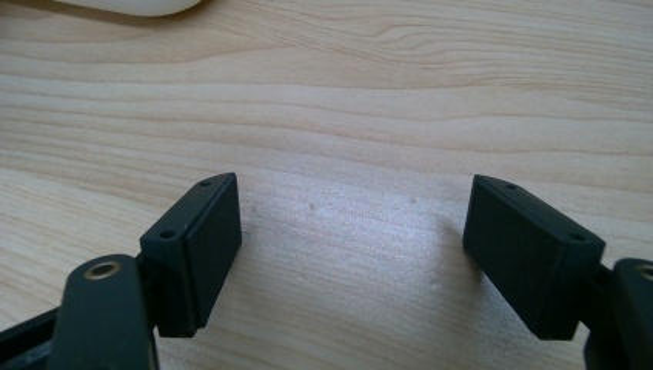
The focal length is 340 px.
1. What's the range from the camera to the surface at (379, 122)?
(A) 7.0 cm (B) 2.2 cm (C) 3.9 cm (D) 12.5 cm
(D)
2. Distance of the surface at (74, 158) from the lens?
(A) 11.7 cm (B) 21.2 cm
(A)
3. Quick sanity check: the surface at (187, 54) more than 30 cm out from the camera?
(A) Yes (B) No
(B)
4. how far the surface at (187, 54) from the surface at (74, 158)
(A) 6.0 cm (B) 4.1 cm
(A)
5. Estimate the distance that separates the surface at (288, 127) and the surface at (416, 198).
(A) 2.4 cm (B) 5.2 cm
(B)
6. Estimate, in the real 3D scene, the distance from the surface at (16, 264) to the surface at (379, 122).
(A) 7.5 cm (B) 20.6 cm (C) 12.4 cm
(C)
7. Report the depth value at the surface at (441, 164).
(A) 2.8 cm (B) 5.7 cm (C) 11.7 cm
(C)
